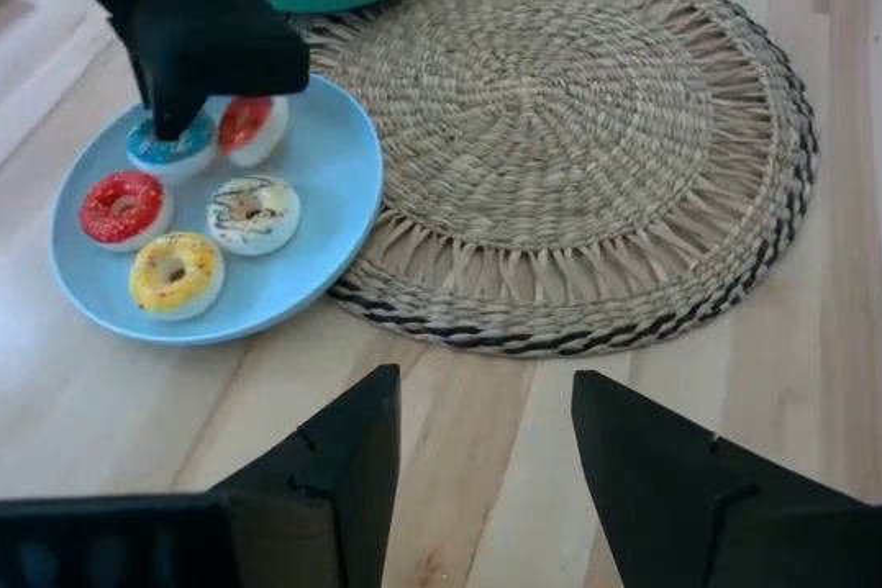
In this picture, the red sprinkled donut located at (122, 205) is positioned, with respect to the pale blue plate located at (327, 159), to the left.
In the image, the sideways direction away from the blue donut located at (154, 153) for the gripper is right.
If the pale blue plate located at (327, 159) were picked up and set down at the yellow donut located at (176, 277), it would have traveled across the image to the left.
